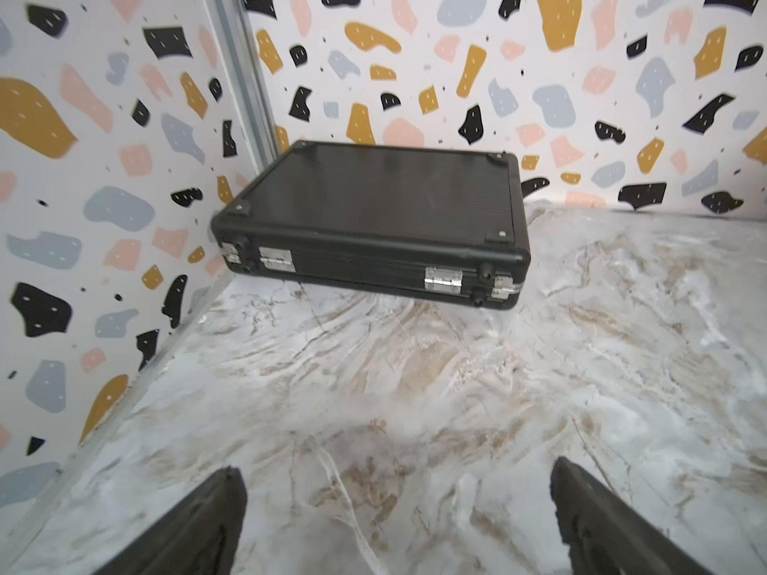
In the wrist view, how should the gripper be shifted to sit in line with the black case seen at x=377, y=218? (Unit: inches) 0.8 inches left, then 0.6 inches up
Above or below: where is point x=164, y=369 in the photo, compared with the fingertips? above
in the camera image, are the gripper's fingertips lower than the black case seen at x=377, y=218 yes
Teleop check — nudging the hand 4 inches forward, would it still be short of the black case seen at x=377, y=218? yes
